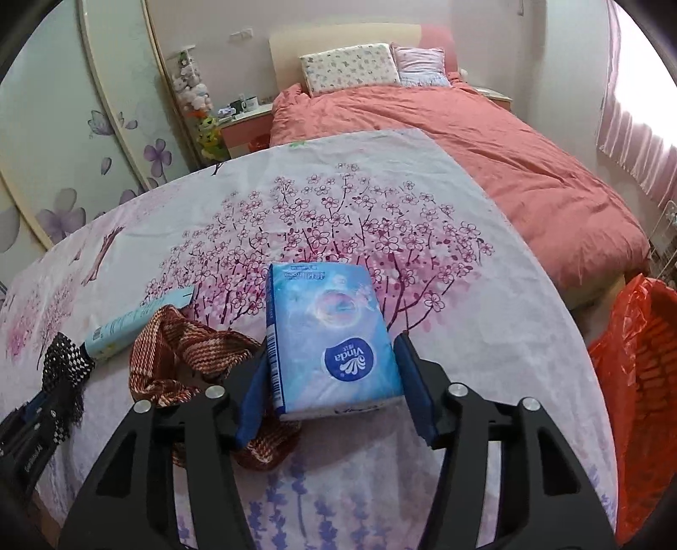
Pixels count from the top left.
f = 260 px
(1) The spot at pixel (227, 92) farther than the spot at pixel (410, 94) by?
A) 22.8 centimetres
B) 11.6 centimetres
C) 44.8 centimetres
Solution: A
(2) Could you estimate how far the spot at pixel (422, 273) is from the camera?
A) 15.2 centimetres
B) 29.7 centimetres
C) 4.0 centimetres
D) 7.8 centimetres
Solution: A
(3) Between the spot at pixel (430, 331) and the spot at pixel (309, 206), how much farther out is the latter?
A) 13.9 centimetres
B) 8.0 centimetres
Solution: B
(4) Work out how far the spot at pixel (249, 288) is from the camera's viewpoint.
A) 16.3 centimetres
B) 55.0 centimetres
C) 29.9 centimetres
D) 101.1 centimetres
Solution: A
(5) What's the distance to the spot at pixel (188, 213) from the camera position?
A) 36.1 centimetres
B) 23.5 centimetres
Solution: B
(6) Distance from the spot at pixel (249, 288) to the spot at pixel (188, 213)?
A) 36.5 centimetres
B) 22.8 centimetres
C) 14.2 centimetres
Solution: C
